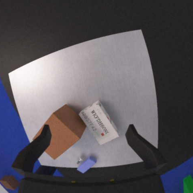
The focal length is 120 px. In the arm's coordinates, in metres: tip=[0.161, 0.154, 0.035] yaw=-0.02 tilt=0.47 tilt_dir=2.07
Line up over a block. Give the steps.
Block: pixel (87, 164)
Spot straight below the gripper: (98, 108)
Gap right in the picture ≈ -0.025 m
Gap up in the picture ≈ -0.183 m
Picture right, in the arm's axes = (cos(yaw), sin(yaw)) = (cos(-0.02), sin(-0.02)) = (1.000, -0.020)
Picture up, in the arm's axes = (-sin(yaw), cos(yaw)) = (0.020, 1.000)
Move = gap right × picture right + gap up × picture up = -0.025 × (1.000, -0.020) + (-0.183) × (0.020, 1.000) = (-0.029, -0.182) m
New position = tip + move = (0.161, 0.154) + (-0.029, -0.182) = (0.132, -0.028) m
Distance to move = √((-0.029)² + (-0.182)²) = 0.184 m
Lined up before the move (within 0.02 m)? 0.184 ≥ 0.02, so no
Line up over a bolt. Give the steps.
Bolt: pixel (81, 158)
Spot straight below the gripper: (98, 108)
Gap right in the picture ≈ -0.043 m
Gap up in the picture ≈ -0.164 m
Picture right, in the arm's axes = (cos(yaw), sin(yaw)) = (cos(-0.02), sin(-0.02)) = (1.000, -0.020)
Picture up, in the arm's axes = (-sin(yaw), cos(yaw)) = (0.020, 1.000)
Move = gap right × picture right + gap up × picture up = -0.043 × (1.000, -0.020) + (-0.164) × (0.020, 1.000) = (-0.046, -0.163) m
New position = tip + move = (0.161, 0.154) + (-0.046, -0.163) = (0.115, -0.009) m
Distance to move = √((-0.046)² + (-0.163)²) = 0.169 m
Lined up before the move (within 0.02 m)? 0.169 ≥ 0.02, so no
